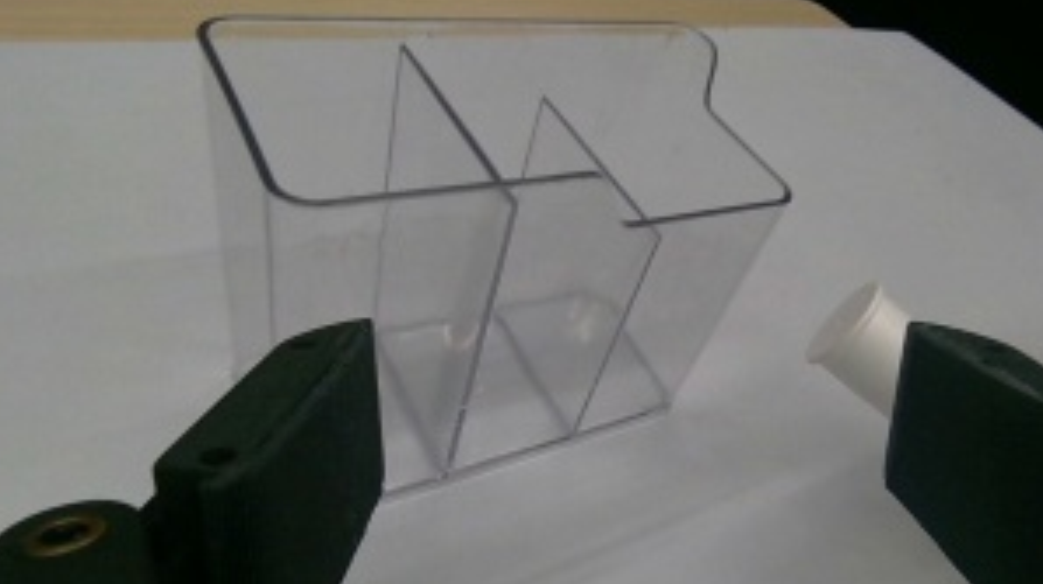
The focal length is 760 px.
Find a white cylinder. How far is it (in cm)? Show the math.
Pixel: (862, 333)
Opposite edges: (846, 383), (899, 309)
Span in pixels = sqrt((899 - 846)^2 + (383 - 309)^2) = 91 px
Real span: about 2.3 cm
Distance from the camera = focal length * real span / span in pixels = 760 * 2.3 / 91 = 19.2 cm
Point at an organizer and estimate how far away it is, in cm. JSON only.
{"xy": [498, 194], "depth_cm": 13.8}
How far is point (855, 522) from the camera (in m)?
0.242
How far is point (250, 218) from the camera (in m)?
0.136
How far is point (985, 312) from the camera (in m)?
0.346
